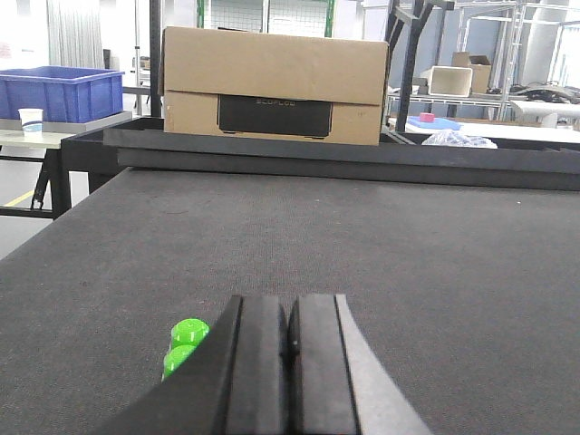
Q: The large cardboard box seen at column 272, row 86 — how wide is it in reality? (in centimetres) Tell me briefly.
A: About 20.6 centimeters.
Q: how long the large cardboard box seen at column 272, row 86 is? (in centimetres) Tell me briefly.
A: around 45.3 centimeters
Q: What's the straight distance from the blue bin seen at column 62, row 94 over to the paper cup seen at column 29, row 119? (in centimetres) Tell me briefly.
A: ~12.5 centimeters
Q: what is distance between the large cardboard box seen at column 272, row 86 and the bright green studded block seen at column 184, row 340
(in centimetres) Tell me briefly.
A: Somewhere around 67.9 centimeters.
